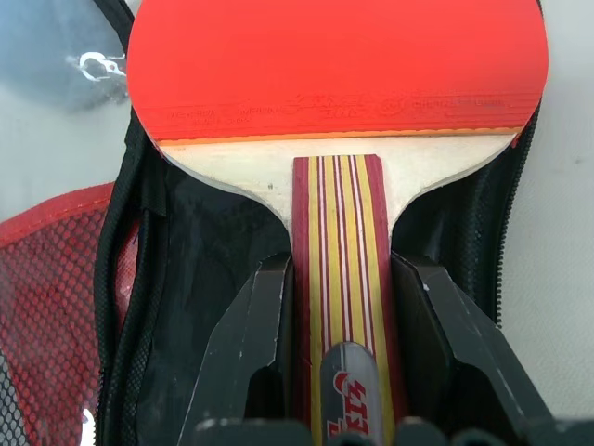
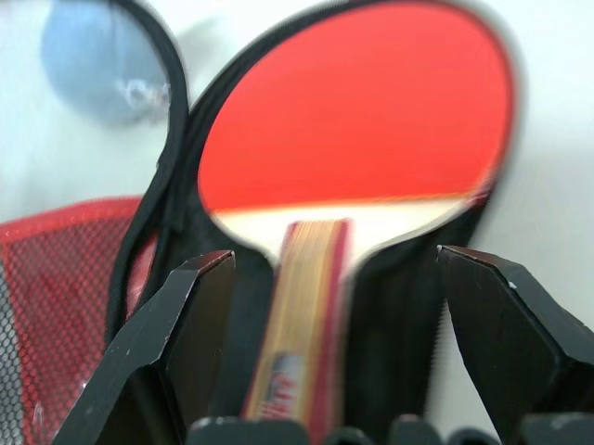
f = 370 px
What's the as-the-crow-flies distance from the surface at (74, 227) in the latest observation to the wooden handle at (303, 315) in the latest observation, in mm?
147 mm

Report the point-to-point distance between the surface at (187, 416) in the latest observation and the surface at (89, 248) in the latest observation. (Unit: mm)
154 mm

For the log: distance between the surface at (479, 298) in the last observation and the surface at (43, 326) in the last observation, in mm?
194 mm

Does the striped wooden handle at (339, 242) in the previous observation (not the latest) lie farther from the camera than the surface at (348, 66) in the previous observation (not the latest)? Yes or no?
No

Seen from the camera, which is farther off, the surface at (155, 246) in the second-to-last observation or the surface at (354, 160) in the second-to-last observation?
The surface at (155, 246) in the second-to-last observation

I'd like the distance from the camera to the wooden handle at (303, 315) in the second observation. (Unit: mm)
125 mm

